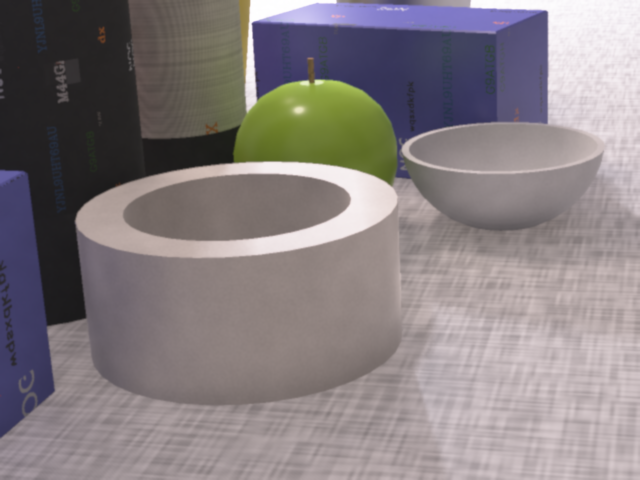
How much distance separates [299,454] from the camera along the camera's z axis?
1.226 feet

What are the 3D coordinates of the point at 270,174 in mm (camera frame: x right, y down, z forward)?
(-18, -24, 477)

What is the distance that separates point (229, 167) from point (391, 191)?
7.1 centimetres

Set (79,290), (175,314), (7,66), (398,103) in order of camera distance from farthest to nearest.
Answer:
(398,103) → (79,290) → (7,66) → (175,314)

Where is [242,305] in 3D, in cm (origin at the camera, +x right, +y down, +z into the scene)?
(-2.3, 2.0, 39.6)

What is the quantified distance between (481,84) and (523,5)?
54.3 cm

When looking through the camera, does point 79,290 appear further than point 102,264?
Yes

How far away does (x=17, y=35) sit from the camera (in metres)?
0.443

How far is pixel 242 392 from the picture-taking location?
0.405 m

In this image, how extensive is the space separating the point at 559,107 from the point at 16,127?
39.1 centimetres

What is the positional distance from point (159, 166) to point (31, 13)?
5.56 inches

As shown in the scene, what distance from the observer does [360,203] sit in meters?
0.436

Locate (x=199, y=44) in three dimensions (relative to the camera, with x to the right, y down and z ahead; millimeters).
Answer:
(-51, -82, 559)

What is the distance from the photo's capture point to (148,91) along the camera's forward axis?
0.563 metres

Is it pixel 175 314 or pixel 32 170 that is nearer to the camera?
pixel 175 314

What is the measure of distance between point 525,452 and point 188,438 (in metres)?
0.097

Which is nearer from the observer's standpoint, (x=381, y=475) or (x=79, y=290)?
(x=381, y=475)

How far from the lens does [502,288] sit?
0.489 metres

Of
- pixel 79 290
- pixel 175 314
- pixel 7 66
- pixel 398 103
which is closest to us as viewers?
pixel 175 314

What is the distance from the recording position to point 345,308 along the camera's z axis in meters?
0.410

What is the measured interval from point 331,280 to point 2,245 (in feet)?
0.322

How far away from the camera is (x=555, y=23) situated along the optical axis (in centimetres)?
102.5

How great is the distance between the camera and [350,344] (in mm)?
415
